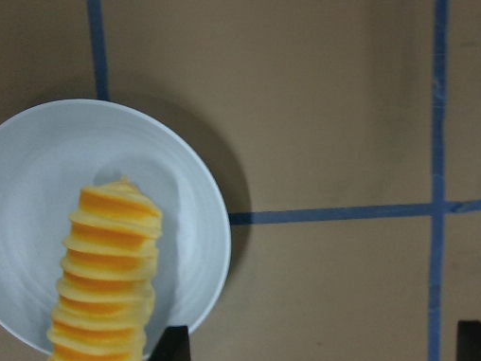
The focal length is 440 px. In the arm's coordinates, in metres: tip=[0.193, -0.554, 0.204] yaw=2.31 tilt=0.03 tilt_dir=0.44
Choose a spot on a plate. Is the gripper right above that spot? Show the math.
Plate: at (62, 146)
Going straight down, the gripper lands at: (304, 208)
Error right in the image ≈ -0.197 m
Error up in the image ≈ 0.058 m
Image right, in the arm's axes = (cos(yaw), sin(yaw)) = (cos(2.31), sin(2.31)) = (-0.674, 0.739)
Image up, in the arm's axes = (-sin(yaw), cos(yaw)) = (-0.739, -0.674)
Move = error right × image right + error up × image up = -0.197 × (-0.674, 0.739) + 0.058 × (-0.739, -0.674) = (0.090, -0.185) m
New position = tip + move = (0.193, -0.554) + (0.090, -0.185) = (0.283, -0.739) m
Distance to move = √(0.090² + (-0.185)²) = 0.206 m
Lined up (within 0.02 m)? 0.206 ≥ 0.02, so no
